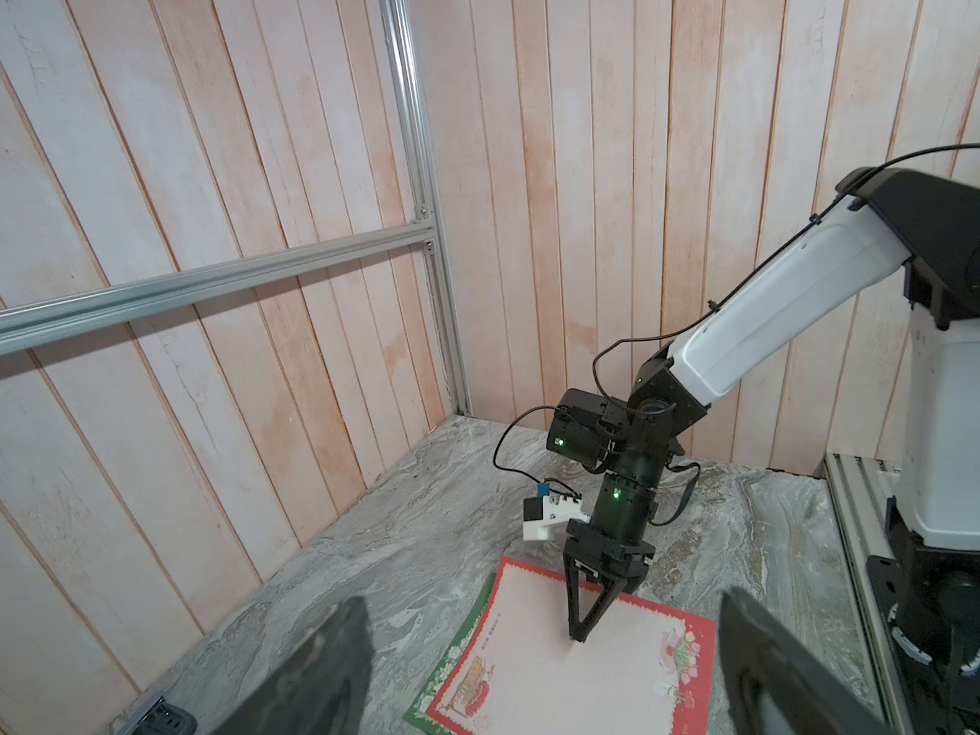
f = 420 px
Before approaching the red-bordered sheet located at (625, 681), the arm must first move eight centimetres right and thirty-six centimetres down.
Along the tool axis, the red-bordered sheet sits beyond the tool tip by eighteen centimetres.
